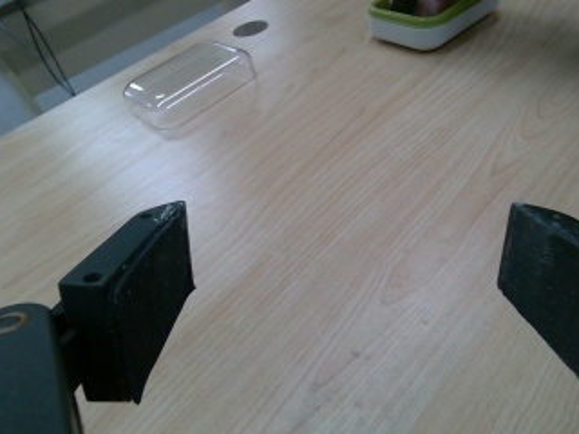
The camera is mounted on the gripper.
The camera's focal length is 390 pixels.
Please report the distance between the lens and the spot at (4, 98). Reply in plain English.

Relative to the camera, the spot at (4, 98) sits at a depth of 219.8 cm.

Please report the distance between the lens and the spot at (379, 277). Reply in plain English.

Relative to the camera, the spot at (379, 277) sits at a depth of 23.9 cm.

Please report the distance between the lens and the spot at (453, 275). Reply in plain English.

Relative to the camera, the spot at (453, 275) sits at a depth of 22.9 cm.

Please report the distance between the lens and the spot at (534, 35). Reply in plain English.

Relative to the camera, the spot at (534, 35) sits at a depth of 37.4 cm.

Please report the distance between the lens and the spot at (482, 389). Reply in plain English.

Relative to the camera, the spot at (482, 389) sits at a depth of 18.6 cm.

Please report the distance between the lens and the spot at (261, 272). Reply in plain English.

Relative to the camera, the spot at (261, 272) sits at a depth of 26.2 cm.

